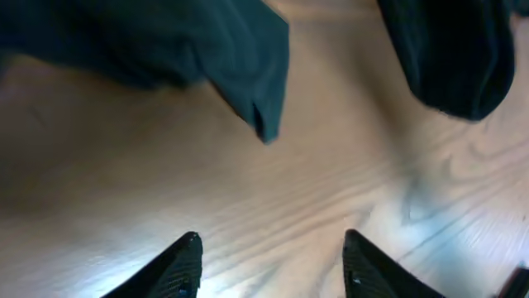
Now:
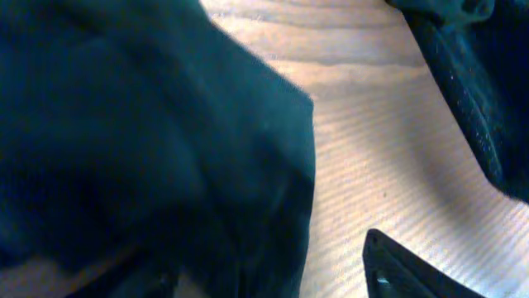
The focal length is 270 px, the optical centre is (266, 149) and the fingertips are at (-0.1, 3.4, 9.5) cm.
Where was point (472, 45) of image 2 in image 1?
out of view
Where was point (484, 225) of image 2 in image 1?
[409, 133]
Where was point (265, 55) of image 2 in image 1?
out of view
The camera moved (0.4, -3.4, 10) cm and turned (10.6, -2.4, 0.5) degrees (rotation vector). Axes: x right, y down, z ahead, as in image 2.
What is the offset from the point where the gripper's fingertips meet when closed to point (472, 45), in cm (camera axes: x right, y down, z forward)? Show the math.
Same point in image 1: out of view, so can't triangulate
Estimated depth: about 22.6 cm
Right of the camera: about 17.6 cm
Down from the camera: about -8.9 cm
Offset = (right, down, depth) - fingertips = (17.6, -8.9, 22.6) - (-0.1, 3.4, 9.5) = (17.7, -12.3, 13.1) cm
Would closing now pinch that exact spot? no
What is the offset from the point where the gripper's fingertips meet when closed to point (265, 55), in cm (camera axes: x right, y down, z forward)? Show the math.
Same point in image 1: out of view, so can't triangulate
Estimated depth: about 14.9 cm
Right of the camera = (x - centre x) * depth / focal length = (265 - 266) * 14.9 / 270 = -0.1 cm
Down from the camera = (y - centre y) * depth / focal length = (55 - 149) * 14.9 / 270 = -5.2 cm
Offset = (right, down, depth) - fingertips = (-0.1, -5.2, 14.9) - (-0.1, 3.4, 9.5) = (0.0, -8.6, 5.4) cm
Would closing now pinch that exact spot? no
